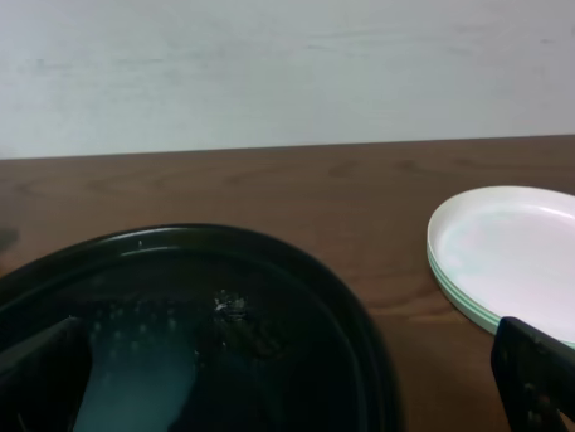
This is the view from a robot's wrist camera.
To grasp the white plates located at (566,267), the jaws have to slide right.
The forward offset of the white plates located at (566,267) from the gripper's fingertips along the gripper's pointing direction is 21cm.
